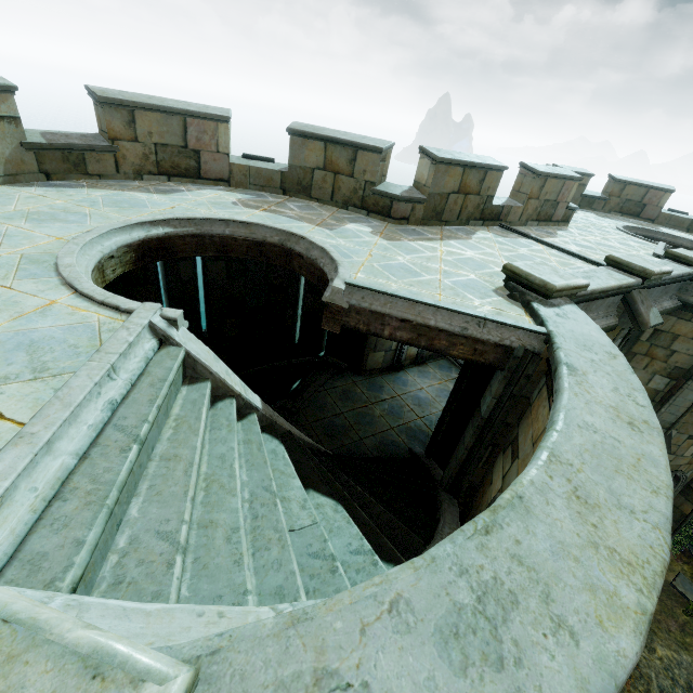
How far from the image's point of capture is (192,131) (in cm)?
740

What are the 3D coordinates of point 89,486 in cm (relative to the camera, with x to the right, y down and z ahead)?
(-155, 84, 208)

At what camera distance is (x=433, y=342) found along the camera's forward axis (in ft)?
15.3

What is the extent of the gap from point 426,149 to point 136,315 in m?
6.90

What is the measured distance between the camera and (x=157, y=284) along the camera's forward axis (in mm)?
8773

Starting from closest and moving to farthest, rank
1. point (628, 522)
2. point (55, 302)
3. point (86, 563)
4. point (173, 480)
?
1. point (86, 563)
2. point (628, 522)
3. point (173, 480)
4. point (55, 302)

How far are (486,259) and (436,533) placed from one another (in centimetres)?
500

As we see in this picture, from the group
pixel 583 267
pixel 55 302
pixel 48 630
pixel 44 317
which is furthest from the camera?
pixel 583 267

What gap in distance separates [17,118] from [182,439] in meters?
6.68

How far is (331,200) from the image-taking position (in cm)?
828

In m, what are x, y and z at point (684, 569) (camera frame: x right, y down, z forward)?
(12.94, 8.51, 13.25)

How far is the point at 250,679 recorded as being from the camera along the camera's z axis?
1302mm

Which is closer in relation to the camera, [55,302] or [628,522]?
[628,522]

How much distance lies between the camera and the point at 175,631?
178 centimetres

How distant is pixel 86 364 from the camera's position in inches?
100

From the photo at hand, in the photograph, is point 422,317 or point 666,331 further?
point 666,331

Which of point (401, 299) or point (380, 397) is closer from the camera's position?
point (401, 299)

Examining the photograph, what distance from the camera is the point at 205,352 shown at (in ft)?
11.5

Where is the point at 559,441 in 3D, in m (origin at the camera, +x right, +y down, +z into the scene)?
(1.63, 0.72, 2.65)

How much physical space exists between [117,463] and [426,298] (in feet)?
12.1

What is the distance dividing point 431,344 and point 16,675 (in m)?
4.34

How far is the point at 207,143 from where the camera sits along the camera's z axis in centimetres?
762

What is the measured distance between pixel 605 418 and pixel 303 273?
15.6 ft
